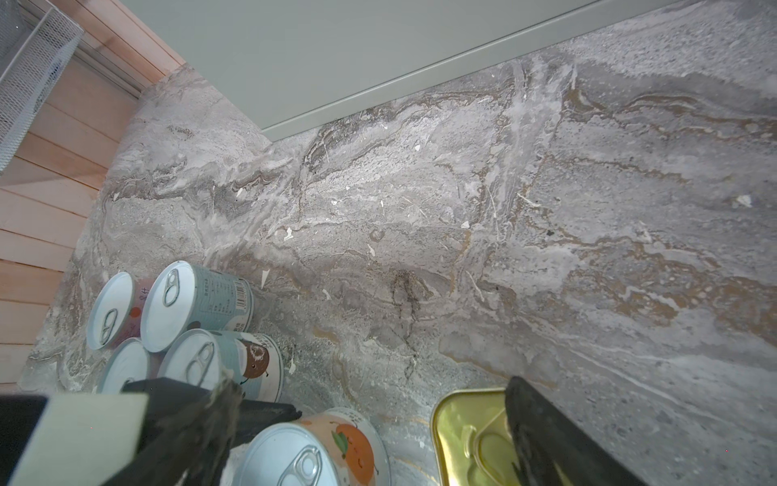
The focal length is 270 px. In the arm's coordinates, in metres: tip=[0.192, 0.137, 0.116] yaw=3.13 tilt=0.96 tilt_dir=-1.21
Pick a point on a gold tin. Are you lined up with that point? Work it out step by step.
Gold tin: at (468, 424)
Going straight down, the gripper lands at: (440, 376)
Offset right in the picture ≈ 0.022 m
Offset up in the picture ≈ -0.017 m
Picture right, in the arm's axes = (cos(yaw), sin(yaw)) = (cos(3.13), sin(3.13)) = (-1.000, 0.012)
Picture up, in the arm's axes = (-sin(yaw), cos(yaw)) = (-0.012, -1.000)
Move = offset right · picture right + offset up · picture up = 0.022 · (-1.000, 0.012) + (-0.017) · (-0.012, -1.000) = (-0.022, 0.017) m
Target = tip + move = (0.192, 0.137) + (-0.022, 0.017) = (0.170, 0.154) m
Length of the move = √((-0.022)² + 0.017²) = 0.028 m
Lined up (within 0.02 m)? 0.028 ≥ 0.02, so no
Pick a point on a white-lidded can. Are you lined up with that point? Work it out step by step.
White-lidded can: at (206, 357)
Going straight down, the gripper lands at: (440, 376)
Offset right in the picture ≈ -0.156 m
Offset up in the picture ≈ 0.012 m
Picture right, in the arm's axes = (cos(yaw), sin(yaw)) = (cos(3.13), sin(3.13)) = (-1.000, 0.012)
Picture up, in the arm's axes = (-sin(yaw), cos(yaw)) = (-0.012, -1.000)
Move = offset right · picture right + offset up · picture up = -0.156 · (-1.000, 0.012) + 0.012 · (-0.012, -1.000) = (0.156, -0.014) m
Target = tip + move = (0.192, 0.137) + (0.156, -0.014) = (0.348, 0.123) m
Length of the move = √(0.156² + (-0.014)²) = 0.157 m
Lined up (within 0.02 m)? 0.157 ≥ 0.02, so no
